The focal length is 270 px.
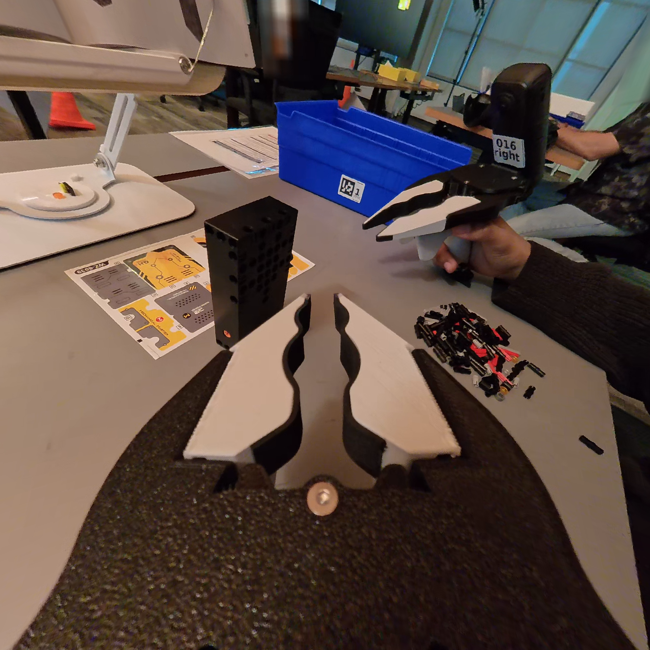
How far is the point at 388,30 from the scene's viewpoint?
449.8 centimetres

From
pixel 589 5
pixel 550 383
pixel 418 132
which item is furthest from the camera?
pixel 589 5

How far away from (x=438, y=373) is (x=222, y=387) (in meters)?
0.07

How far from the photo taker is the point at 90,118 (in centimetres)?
225.9

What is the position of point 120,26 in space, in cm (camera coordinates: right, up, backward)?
(-14.7, 21.4, -19.6)

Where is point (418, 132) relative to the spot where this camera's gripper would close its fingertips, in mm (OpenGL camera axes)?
(172, 340, -349)

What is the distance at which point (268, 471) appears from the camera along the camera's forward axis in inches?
2.84

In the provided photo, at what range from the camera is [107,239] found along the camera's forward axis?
0.898 feet

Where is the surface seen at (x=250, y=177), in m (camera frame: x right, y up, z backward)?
(-0.124, 0.244, -0.451)

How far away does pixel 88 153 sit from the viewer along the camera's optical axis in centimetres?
38.8

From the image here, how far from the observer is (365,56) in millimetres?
4860

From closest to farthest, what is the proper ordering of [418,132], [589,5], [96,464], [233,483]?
[233,483]
[96,464]
[418,132]
[589,5]

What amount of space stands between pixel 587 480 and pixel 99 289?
1.362 feet

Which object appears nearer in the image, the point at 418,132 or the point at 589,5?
the point at 418,132

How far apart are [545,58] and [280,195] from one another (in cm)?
689.9

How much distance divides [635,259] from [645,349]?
1820 millimetres

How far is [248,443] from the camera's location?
6.6 centimetres

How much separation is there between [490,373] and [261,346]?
24.3 cm

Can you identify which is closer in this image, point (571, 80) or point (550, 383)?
point (550, 383)

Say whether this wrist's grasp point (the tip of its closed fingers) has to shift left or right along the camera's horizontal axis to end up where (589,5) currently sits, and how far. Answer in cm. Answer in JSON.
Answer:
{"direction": "right", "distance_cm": 396.8}

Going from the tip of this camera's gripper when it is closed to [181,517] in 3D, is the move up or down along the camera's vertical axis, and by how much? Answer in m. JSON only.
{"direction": "down", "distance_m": 0.049}

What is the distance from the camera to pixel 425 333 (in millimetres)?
272

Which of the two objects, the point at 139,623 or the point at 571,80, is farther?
the point at 571,80

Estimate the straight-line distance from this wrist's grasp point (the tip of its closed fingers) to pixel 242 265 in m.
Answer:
0.05

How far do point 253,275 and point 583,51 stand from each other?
285.23 inches

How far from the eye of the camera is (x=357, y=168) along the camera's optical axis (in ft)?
1.31

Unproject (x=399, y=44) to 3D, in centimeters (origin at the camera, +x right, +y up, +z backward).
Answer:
(125.4, 469.2, -456.2)
